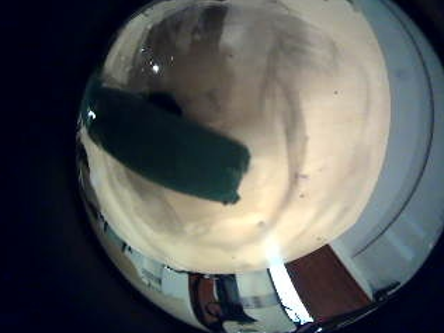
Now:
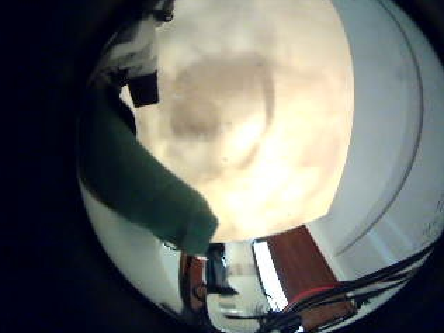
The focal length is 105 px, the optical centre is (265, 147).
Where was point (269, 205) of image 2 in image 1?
[295, 239]
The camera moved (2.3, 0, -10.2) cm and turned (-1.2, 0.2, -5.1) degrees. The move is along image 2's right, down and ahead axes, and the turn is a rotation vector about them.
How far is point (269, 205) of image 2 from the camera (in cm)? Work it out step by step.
In image 1: (295, 239)
Lens distortion: too large to triangulate
Depth ≈ 22.5 cm
